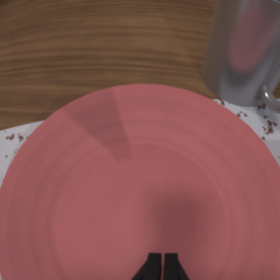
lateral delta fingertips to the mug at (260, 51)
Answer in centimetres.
I'd say 6.5 centimetres right.
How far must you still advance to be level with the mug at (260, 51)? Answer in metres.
Roughly 0.047 metres.
